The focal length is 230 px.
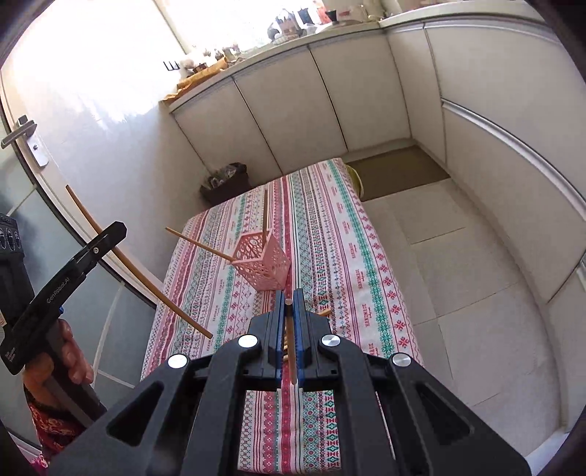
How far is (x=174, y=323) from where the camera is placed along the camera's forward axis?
0.485 m

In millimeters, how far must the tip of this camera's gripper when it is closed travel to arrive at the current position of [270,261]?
277

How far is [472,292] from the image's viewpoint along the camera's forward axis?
51.8 cm

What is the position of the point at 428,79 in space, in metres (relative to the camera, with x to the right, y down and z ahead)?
(0.558, -0.652, 0.596)

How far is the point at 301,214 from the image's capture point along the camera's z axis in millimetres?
579

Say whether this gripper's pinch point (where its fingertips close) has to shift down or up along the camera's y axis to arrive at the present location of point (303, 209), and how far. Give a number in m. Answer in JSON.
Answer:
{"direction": "up", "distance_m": 0.123}

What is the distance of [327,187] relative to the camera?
2.006 ft

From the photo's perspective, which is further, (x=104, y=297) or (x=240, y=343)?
(x=104, y=297)

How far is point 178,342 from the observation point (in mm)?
442

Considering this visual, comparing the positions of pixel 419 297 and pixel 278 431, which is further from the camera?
pixel 419 297

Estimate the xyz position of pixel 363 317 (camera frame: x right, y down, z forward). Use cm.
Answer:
(11.9, 12.1, 33.4)

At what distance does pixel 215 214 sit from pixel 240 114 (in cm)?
62.6

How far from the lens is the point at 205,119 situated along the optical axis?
1.029 meters

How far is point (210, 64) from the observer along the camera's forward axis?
47.67 inches

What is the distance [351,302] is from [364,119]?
105.6 centimetres

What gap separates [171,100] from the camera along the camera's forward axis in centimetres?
91.8

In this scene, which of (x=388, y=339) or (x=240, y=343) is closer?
(x=240, y=343)

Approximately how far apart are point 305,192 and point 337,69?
2.456 ft

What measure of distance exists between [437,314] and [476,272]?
0.686ft

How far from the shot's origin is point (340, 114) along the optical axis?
1.023 meters

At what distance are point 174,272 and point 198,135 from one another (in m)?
0.850

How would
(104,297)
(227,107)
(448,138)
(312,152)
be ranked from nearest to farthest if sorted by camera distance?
(104,297), (448,138), (227,107), (312,152)

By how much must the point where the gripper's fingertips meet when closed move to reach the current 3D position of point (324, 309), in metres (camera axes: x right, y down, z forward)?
(0.059, 0.078, 0.237)

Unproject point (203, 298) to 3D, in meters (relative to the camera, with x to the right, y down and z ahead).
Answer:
(-0.211, 0.137, 0.514)

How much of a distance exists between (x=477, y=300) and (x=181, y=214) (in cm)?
121.2

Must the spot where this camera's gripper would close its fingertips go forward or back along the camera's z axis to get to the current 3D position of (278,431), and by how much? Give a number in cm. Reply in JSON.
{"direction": "forward", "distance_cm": 11.9}

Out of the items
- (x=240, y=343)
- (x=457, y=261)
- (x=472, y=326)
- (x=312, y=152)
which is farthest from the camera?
(x=312, y=152)
